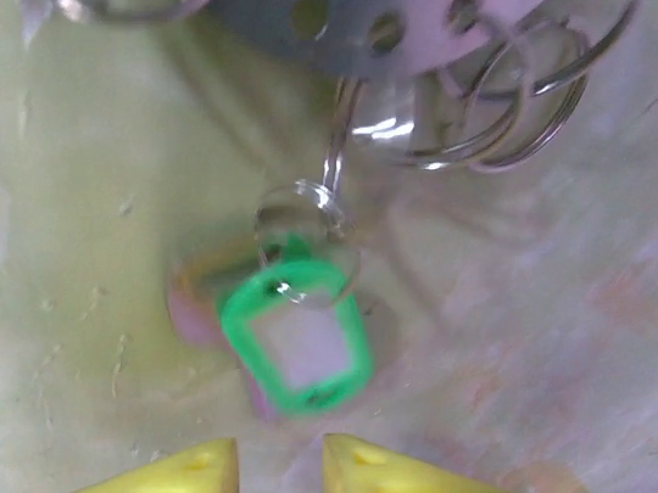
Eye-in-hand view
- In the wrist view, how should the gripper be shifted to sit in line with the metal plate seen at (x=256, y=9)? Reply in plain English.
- 0.1 inches to the left and 3.0 inches up in the end effector's frame.
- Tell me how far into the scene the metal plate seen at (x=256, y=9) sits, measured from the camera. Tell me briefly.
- Approximately 2.1 inches.
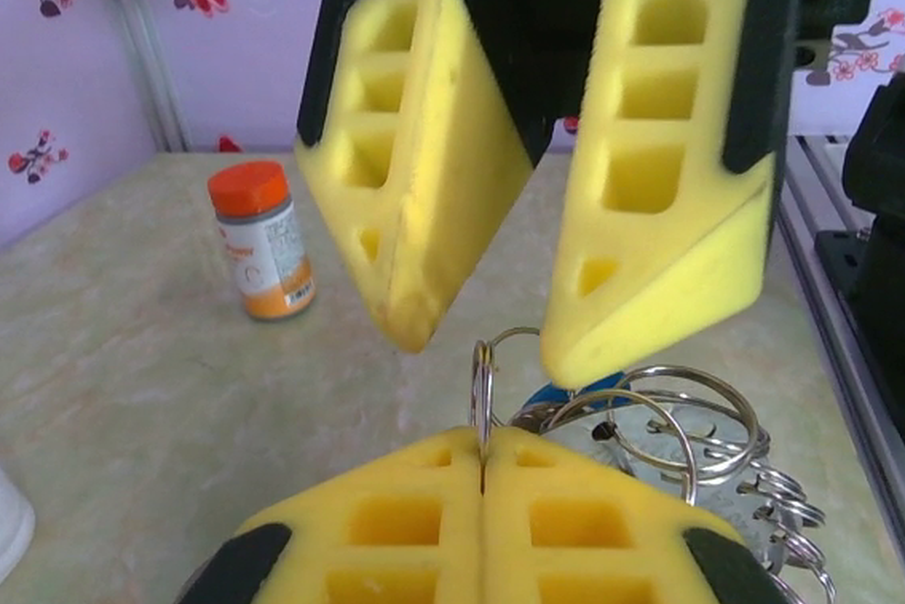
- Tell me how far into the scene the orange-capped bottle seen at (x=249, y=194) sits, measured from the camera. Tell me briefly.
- Approximately 16.4 inches.
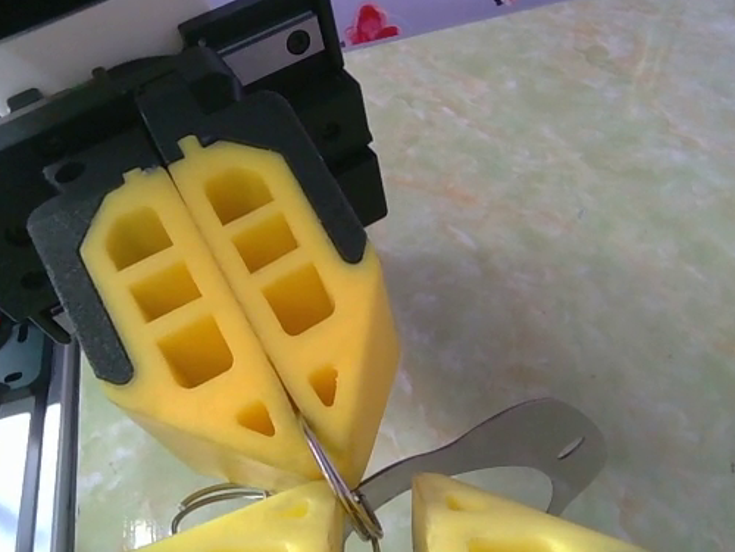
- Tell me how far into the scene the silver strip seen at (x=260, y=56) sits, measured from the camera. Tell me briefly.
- Approximately 5.4 inches.
